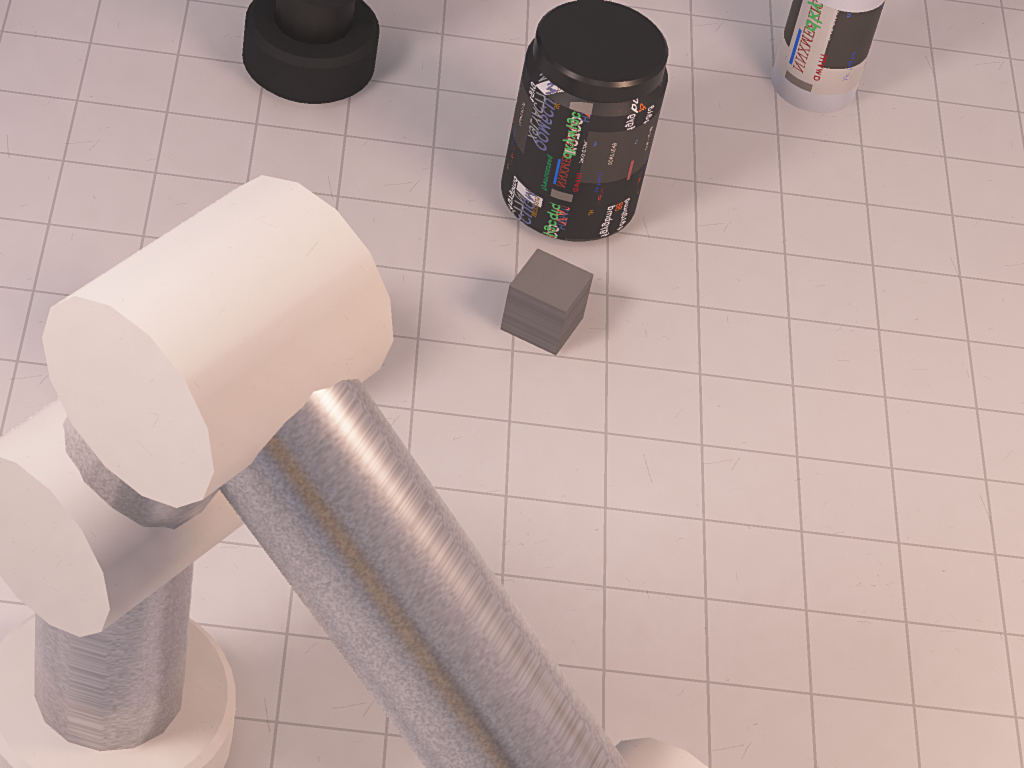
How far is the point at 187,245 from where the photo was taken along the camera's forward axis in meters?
0.904

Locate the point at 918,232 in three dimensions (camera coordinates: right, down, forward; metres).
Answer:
(0.241, -0.090, 1.488)

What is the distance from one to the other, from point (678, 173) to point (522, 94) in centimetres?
14.2

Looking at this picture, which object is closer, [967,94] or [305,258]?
[305,258]

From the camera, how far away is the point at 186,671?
3.797 ft

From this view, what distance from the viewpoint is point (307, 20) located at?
4.780ft

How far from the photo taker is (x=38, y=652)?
1.104 m

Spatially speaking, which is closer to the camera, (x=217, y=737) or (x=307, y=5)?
(x=217, y=737)

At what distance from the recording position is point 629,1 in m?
1.596

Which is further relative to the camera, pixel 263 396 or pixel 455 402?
pixel 455 402

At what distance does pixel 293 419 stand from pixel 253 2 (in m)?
0.630

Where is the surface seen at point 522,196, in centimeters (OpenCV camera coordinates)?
(0.6, -10.6, 142.4)

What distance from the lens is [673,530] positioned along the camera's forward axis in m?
1.304

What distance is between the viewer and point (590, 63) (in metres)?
1.359

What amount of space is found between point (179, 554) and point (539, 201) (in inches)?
18.14

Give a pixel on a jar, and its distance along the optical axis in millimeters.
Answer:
[585, 120], 1365 millimeters

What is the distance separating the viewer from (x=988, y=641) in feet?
4.215

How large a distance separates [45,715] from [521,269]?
387mm
